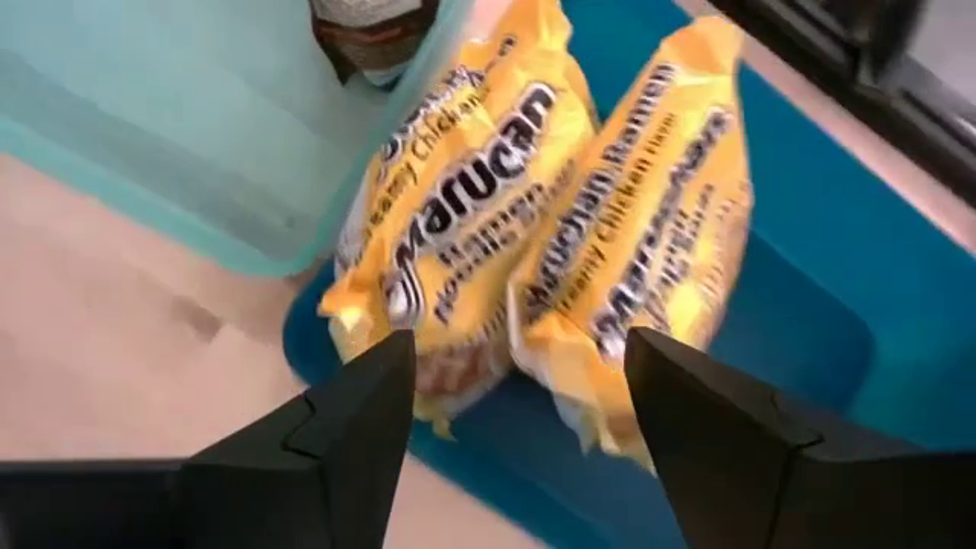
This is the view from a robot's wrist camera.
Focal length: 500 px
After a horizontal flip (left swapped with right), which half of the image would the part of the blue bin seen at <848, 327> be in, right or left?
left
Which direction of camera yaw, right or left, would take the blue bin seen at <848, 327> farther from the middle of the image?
left
